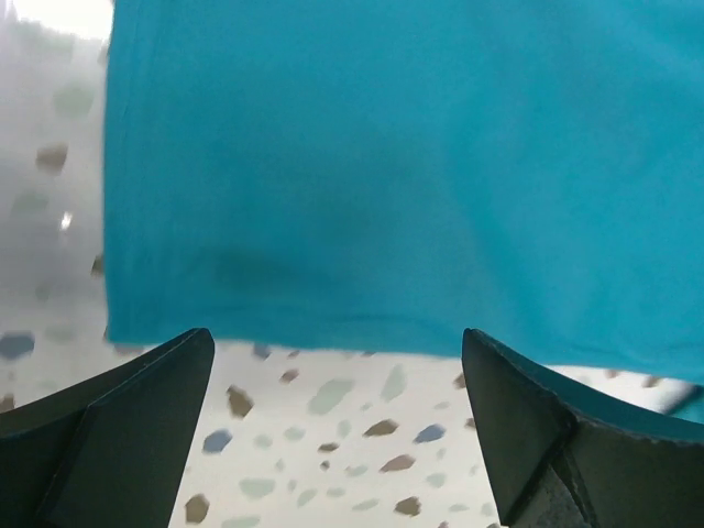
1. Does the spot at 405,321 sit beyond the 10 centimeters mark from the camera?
yes
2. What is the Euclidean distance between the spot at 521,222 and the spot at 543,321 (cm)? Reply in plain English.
From the spot at 521,222 to the spot at 543,321 it is 6.4 centimeters.
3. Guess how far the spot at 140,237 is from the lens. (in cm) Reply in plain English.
From the lens, the spot at 140,237 is about 17.5 centimeters away.
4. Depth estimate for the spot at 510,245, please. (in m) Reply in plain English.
The spot at 510,245 is at a depth of 0.220 meters.
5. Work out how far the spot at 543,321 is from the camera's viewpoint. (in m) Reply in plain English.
The spot at 543,321 sits 0.243 meters from the camera.
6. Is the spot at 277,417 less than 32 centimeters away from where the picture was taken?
yes
